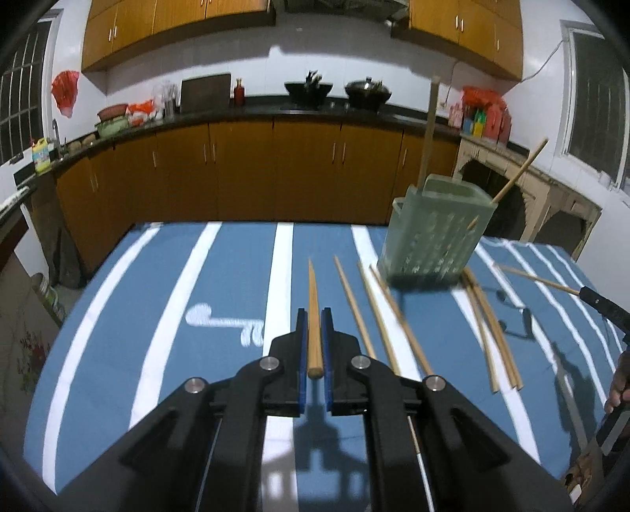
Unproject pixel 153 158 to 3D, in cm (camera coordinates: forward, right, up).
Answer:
(120.2, -103.1, 62.9)

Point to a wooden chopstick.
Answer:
[314, 310]

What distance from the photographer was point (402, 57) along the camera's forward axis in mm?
1319

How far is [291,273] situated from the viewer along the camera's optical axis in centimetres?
32.9

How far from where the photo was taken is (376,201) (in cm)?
152.3

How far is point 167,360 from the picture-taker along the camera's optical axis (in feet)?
0.665

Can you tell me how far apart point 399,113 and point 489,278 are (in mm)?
1777

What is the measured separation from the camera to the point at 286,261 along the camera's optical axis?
13.73 inches

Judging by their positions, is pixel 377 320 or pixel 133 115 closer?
pixel 377 320

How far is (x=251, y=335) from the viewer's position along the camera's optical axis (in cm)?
24.5

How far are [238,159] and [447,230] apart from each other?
1.307 meters

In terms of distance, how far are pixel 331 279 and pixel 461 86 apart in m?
2.253

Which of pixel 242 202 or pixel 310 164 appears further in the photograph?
pixel 242 202

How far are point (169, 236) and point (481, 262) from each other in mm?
582

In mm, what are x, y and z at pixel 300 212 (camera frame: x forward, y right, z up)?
(1550, -92, 285)

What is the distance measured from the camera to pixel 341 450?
0.506 feet

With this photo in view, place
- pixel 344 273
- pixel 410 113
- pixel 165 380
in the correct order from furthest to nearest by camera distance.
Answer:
pixel 410 113 > pixel 344 273 > pixel 165 380

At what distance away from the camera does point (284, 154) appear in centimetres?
129.6
